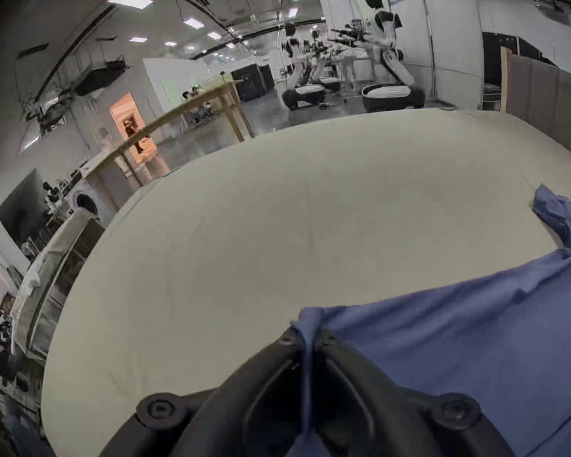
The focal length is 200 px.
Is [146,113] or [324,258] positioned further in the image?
[146,113]

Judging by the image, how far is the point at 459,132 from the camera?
0.42 metres

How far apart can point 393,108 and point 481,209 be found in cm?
213.7

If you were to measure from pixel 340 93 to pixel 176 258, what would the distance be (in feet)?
14.31

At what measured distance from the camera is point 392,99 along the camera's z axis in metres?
1.68

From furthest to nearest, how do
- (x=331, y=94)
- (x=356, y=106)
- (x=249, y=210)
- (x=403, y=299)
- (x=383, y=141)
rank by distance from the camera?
(x=331, y=94), (x=356, y=106), (x=383, y=141), (x=249, y=210), (x=403, y=299)

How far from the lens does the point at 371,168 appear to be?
0.37 metres

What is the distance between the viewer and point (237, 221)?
1.224 feet

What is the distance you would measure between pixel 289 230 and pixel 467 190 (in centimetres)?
31.9

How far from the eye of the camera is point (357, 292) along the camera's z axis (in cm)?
20.6

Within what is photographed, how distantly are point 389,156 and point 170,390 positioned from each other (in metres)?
0.56

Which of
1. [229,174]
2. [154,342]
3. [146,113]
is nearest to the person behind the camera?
[154,342]

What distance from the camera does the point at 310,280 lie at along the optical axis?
0.775 ft

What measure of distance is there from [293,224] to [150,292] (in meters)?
0.28

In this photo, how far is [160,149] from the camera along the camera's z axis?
5617 millimetres

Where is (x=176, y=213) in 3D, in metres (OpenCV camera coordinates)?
(-0.284, -0.041, 0.491)

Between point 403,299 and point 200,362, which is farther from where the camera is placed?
point 200,362

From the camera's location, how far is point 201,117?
212.38 inches

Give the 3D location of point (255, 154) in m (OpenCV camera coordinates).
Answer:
(-0.097, -0.233, 0.620)

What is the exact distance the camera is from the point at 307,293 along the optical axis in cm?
22.4

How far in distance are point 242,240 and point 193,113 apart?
6.48 metres

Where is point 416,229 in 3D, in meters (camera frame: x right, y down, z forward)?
(0.176, 0.000, 0.238)

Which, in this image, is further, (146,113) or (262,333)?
(146,113)
